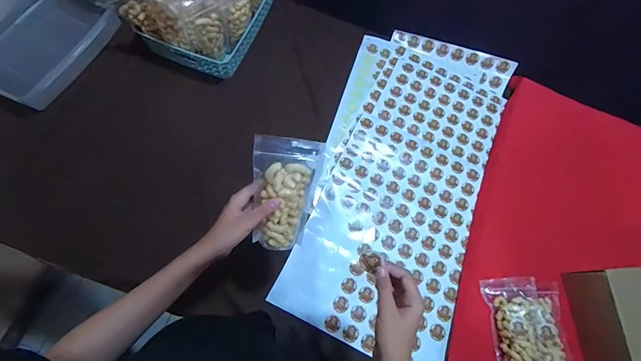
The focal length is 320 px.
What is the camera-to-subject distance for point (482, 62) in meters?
0.803

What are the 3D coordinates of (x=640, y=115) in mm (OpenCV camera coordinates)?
(777, -157, 772)

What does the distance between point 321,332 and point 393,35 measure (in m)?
0.730

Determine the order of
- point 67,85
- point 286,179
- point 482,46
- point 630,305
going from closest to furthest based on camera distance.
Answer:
point 286,179
point 630,305
point 67,85
point 482,46

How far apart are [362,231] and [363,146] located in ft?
0.634

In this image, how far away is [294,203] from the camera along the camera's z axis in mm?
453

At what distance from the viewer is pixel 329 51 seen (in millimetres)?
821

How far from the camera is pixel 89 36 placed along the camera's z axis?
2.208 feet

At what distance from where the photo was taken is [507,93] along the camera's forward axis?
821 millimetres

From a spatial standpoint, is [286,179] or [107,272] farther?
[107,272]

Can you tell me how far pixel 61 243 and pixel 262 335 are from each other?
1.710 feet

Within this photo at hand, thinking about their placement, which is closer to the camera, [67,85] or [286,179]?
[286,179]

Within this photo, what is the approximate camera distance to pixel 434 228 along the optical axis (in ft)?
2.253

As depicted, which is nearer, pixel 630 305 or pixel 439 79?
pixel 630 305

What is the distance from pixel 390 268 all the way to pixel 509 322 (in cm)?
35.4

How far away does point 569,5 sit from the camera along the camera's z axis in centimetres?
67.6

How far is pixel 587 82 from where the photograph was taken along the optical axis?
76.5cm

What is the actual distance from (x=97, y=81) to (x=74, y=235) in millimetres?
353

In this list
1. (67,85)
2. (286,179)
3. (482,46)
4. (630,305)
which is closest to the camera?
(286,179)

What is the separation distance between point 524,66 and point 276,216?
740mm

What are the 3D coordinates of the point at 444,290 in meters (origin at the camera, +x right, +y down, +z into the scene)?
(0.253, 0.223, 0.647)

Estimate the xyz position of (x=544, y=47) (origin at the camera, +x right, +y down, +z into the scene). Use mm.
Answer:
(529, -315, 753)

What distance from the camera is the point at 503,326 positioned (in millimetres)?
603
